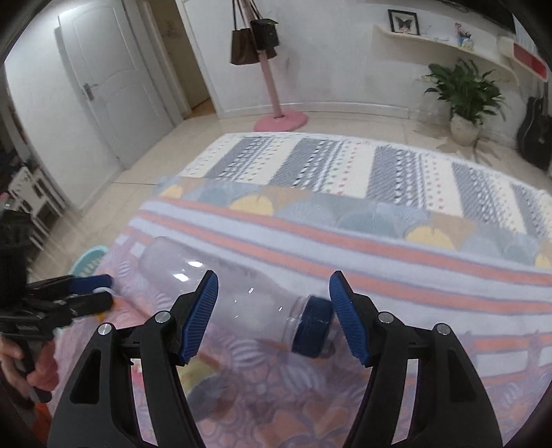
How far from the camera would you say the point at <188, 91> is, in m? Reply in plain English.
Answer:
The point at <188, 91> appears at a camera distance of 2.307 m.
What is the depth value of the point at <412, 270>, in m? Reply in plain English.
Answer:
The range from the camera to the point at <412, 270> is 0.150 m.
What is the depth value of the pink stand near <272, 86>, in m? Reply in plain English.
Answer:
The range from the camera to the pink stand near <272, 86> is 1.132 m.
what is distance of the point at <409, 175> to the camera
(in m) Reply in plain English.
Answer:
The estimated depth of the point at <409, 175> from the camera is 0.225 m.
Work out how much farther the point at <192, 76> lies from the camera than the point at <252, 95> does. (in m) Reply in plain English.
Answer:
The point at <192, 76> is farther from the camera than the point at <252, 95> by 0.825 m.
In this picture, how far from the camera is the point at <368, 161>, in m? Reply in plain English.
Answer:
From the lens, the point at <368, 161> is about 0.259 m away.
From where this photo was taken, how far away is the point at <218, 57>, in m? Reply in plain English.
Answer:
Looking through the camera, the point at <218, 57> is about 1.254 m away.
